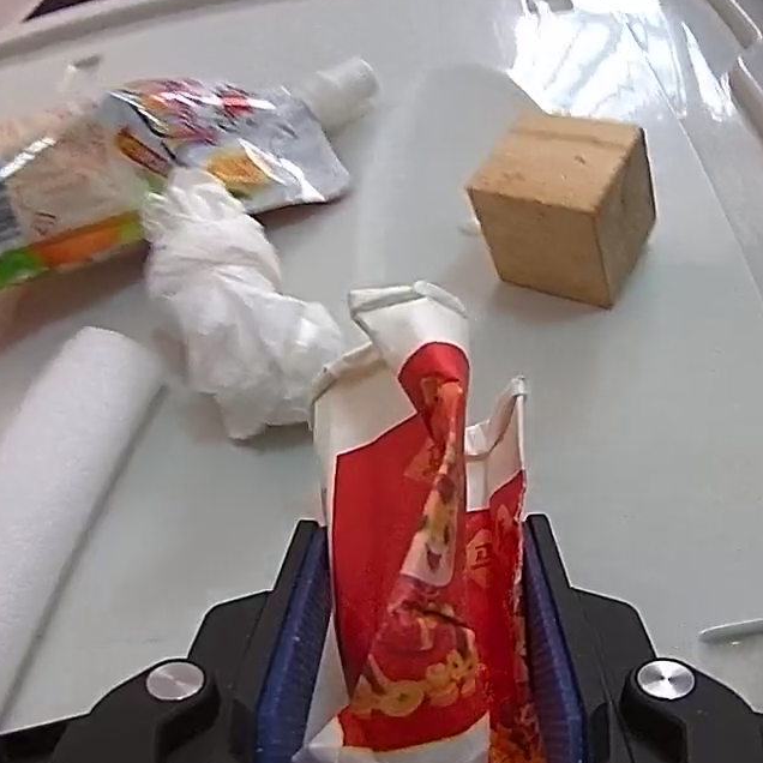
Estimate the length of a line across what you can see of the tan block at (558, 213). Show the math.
True span ≈ 4.7 cm
Edges: (540, 292), (581, 118)
Span in pixels = √((581 − 540)² + (292 − 118)²) = 179 px
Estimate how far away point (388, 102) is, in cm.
26.1
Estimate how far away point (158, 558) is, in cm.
15.8
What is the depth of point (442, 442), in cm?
9.6
